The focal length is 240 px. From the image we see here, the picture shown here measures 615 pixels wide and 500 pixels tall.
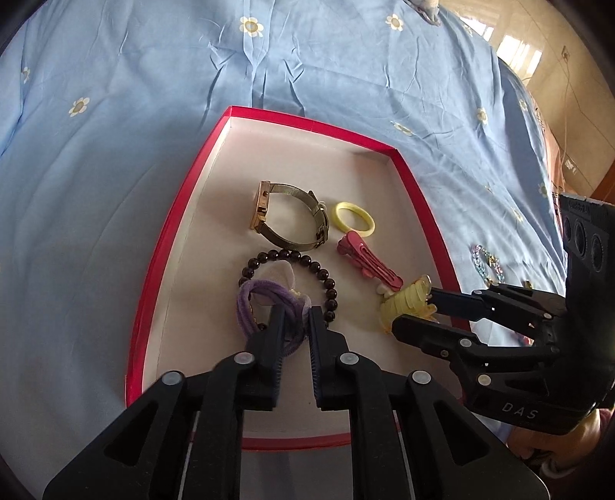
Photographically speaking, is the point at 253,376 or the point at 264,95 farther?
the point at 264,95

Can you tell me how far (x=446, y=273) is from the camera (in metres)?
0.172

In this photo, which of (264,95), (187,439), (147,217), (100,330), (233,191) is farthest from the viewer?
(264,95)

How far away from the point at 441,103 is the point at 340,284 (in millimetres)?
527

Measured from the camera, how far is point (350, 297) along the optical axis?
15.9cm

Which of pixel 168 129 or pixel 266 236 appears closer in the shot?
pixel 266 236

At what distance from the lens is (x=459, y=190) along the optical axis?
0.285 m

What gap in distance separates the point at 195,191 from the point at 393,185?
212 millimetres

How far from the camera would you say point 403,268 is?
186mm

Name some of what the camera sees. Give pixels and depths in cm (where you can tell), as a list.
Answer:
- red tray [154,269]: 10.8 cm
- purple hair tie [258,296]

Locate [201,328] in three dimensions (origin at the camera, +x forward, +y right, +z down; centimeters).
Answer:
(12.3, -5.4, 4.3)

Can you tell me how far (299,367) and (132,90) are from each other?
447 millimetres

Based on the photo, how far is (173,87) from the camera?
0.885ft

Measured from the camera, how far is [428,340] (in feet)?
0.368

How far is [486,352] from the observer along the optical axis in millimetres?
80

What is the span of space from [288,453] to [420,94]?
1.983 ft

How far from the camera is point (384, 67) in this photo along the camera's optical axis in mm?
353

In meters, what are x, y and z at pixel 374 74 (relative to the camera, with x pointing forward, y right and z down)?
(0.357, 0.156, -0.358)
